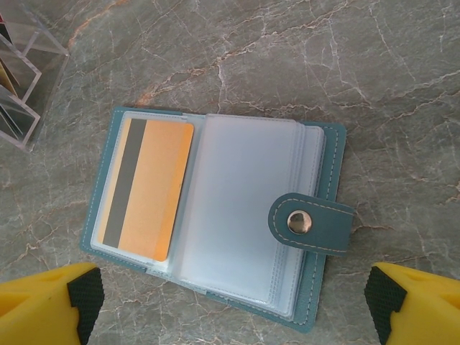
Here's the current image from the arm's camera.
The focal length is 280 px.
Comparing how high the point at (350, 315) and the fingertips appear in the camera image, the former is lower.
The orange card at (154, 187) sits 9.8 centimeters from the gripper's fingertips.
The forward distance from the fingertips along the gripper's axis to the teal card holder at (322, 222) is 2.8 centimeters.
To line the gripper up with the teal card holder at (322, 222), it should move 3.7 centimeters to the right and 0.1 centimeters up.
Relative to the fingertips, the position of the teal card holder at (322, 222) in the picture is higher.
